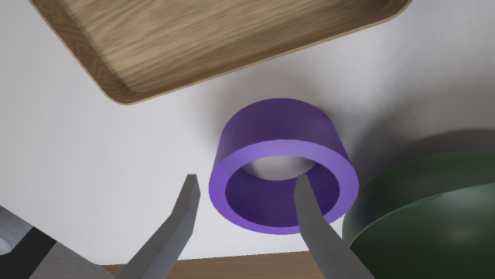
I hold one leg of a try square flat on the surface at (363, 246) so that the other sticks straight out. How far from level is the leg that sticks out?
approx. 30°
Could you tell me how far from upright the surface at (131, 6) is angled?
approx. 90°
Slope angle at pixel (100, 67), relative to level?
approx. 90°
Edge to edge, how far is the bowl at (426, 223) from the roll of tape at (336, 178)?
approx. 1 centimeter
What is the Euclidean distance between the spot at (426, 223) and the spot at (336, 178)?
approx. 15 centimeters
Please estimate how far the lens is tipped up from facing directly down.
approx. 38°
